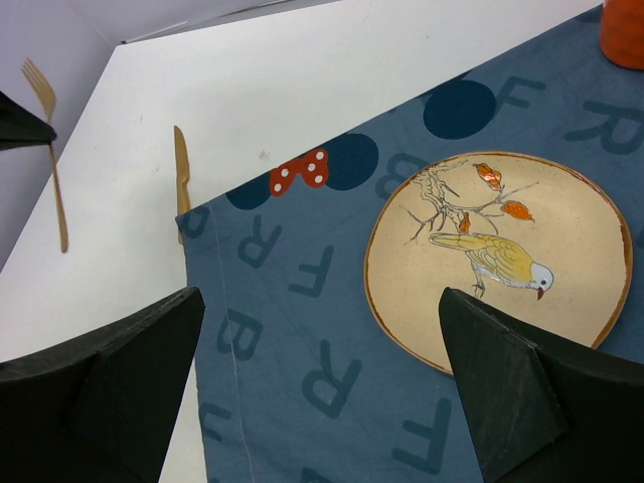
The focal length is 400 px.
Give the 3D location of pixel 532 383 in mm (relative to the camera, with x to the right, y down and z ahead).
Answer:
(45, 30, 82)

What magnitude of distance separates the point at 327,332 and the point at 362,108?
10.28 inches

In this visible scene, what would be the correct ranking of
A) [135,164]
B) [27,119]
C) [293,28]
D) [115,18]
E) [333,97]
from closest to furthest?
[27,119] < [333,97] < [293,28] < [135,164] < [115,18]

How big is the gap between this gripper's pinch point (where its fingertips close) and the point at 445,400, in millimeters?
218

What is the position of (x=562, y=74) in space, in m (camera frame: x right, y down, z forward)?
(0.232, -0.157, 0.372)

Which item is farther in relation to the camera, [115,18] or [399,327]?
[115,18]

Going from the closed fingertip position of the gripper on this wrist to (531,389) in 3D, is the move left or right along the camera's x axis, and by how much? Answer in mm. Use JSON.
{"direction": "right", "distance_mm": 45}

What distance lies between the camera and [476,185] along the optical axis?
357 millimetres

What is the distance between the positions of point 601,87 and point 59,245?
2.418 feet

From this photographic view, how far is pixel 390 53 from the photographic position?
47.7 cm

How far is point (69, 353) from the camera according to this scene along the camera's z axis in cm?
8.4

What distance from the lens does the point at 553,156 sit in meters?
0.346

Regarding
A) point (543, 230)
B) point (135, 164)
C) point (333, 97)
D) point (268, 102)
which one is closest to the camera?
point (543, 230)

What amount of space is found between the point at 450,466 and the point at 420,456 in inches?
0.90

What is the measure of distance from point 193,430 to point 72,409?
370 mm

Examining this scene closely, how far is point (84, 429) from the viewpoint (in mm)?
77

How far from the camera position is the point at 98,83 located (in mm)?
823

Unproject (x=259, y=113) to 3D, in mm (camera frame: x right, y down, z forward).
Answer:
(-81, -173, 539)

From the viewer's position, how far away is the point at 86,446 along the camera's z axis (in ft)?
0.255

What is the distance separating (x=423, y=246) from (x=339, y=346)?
0.120m

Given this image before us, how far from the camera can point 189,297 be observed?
0.137 metres

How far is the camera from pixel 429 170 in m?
0.369

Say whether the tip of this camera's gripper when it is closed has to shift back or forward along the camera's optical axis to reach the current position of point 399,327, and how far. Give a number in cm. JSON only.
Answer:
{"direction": "forward", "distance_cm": 18.2}

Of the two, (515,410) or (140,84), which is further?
(140,84)

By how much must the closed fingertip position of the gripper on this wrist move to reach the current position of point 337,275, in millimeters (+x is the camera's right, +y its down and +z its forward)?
(19, 14, 245)

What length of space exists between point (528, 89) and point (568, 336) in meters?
0.239

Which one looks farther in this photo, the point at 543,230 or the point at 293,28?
the point at 293,28
